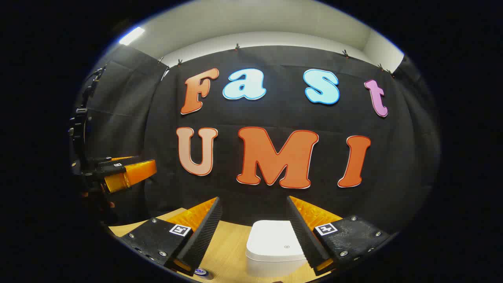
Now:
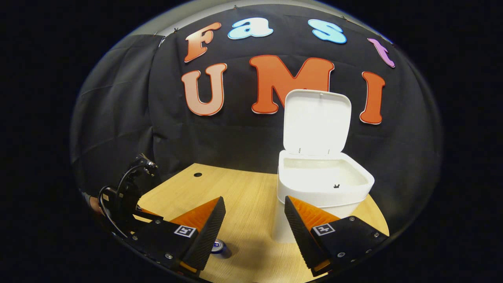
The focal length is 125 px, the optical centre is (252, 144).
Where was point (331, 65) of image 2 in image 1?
[315, 137]
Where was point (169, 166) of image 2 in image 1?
[157, 205]
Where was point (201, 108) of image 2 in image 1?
[192, 167]
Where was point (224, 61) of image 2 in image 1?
[216, 126]
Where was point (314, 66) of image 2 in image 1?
[298, 140]
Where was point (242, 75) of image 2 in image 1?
[231, 143]
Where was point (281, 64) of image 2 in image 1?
[267, 138]
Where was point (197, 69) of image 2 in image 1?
[191, 127]
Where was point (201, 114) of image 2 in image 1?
[191, 172]
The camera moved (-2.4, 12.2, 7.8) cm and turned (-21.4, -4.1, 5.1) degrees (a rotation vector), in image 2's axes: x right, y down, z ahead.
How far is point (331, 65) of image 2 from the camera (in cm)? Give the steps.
In image 1: (315, 137)
Lens distortion: too large to triangulate
Depth ≈ 31.0 cm
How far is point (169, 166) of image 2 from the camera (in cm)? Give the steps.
In image 1: (157, 205)
Lens distortion: too large to triangulate
Depth ≈ 65.6 cm
